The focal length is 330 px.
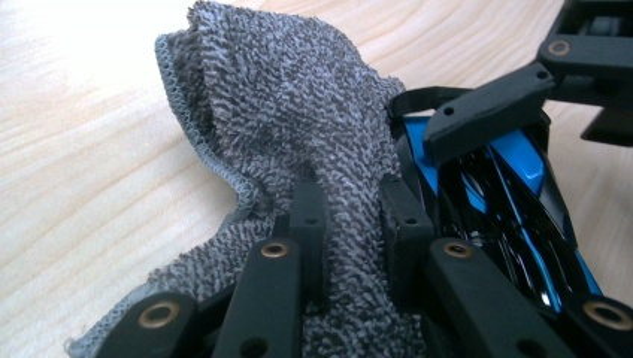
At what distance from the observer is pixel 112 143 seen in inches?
4.87

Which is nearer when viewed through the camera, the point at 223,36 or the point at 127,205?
the point at 223,36

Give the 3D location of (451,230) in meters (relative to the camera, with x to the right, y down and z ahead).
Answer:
(0.040, 0.015, 0.097)

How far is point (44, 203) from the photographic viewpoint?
108 mm

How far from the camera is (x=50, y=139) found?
0.12m

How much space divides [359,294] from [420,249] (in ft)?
0.06

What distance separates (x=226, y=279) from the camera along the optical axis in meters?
0.08

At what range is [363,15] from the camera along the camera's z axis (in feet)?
0.65

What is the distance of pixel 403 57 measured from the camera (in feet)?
0.61

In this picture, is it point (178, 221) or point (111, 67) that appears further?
point (111, 67)

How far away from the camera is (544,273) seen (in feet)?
0.29

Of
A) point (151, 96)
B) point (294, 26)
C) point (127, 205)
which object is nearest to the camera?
point (294, 26)

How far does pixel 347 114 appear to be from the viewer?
85 millimetres

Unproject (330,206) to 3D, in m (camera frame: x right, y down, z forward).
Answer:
(0.003, 0.007, 0.078)

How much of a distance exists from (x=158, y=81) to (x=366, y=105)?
100 mm

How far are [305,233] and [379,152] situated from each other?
3.7 centimetres

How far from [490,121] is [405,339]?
7.0 centimetres

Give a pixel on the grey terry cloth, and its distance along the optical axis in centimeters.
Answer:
(299,112), 8.3 centimeters
